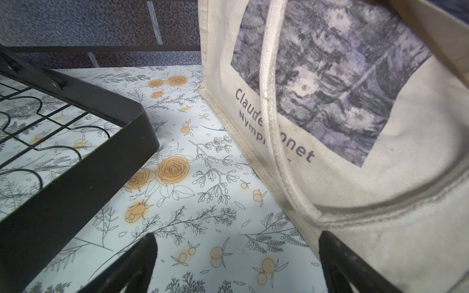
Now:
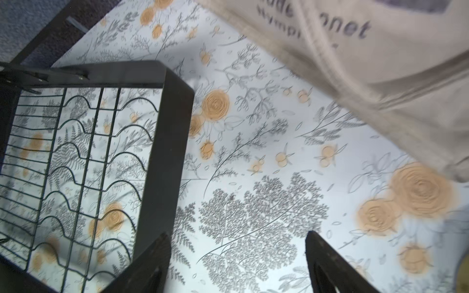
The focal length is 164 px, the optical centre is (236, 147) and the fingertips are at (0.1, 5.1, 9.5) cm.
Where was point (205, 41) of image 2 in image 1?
[192, 118]
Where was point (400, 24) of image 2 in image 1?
[334, 162]
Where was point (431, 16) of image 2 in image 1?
[353, 165]
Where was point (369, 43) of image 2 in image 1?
[313, 168]
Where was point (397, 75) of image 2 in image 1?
[333, 203]
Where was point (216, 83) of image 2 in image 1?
[184, 151]
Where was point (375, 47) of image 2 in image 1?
[317, 172]
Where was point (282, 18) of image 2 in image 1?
[254, 125]
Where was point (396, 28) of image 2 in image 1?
[331, 164]
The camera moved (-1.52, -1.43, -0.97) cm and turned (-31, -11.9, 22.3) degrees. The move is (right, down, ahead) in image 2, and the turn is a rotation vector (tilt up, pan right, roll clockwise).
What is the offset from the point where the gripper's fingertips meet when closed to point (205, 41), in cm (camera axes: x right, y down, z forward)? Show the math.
Match in image 1: (192, 118)
Lens distortion: small, but non-square pixels can throw off triangulation
Depth by eye ~ 23.3 cm
Right of the camera ~ -4.5 cm
Down from the camera ~ -14.1 cm
Offset = (right, down, depth) - fingertips = (-4.5, -14.1, 23.3) - (0.1, 5.1, 9.5) = (-4.6, -19.2, 13.8) cm
Between the fingers? no
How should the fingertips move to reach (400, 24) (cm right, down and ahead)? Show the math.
Match in image 1: (334, 162)
Lens distortion: small, but non-square pixels can throw off triangulation
Depth by eye ~ 10.5 cm
Right of the camera ~ 10.5 cm
Down from the camera ~ -7.4 cm
Offset = (right, down, depth) - fingertips = (10.5, -7.4, 10.5) - (0.1, 5.1, 9.5) = (10.4, -12.5, 1.0) cm
Between the fingers? no
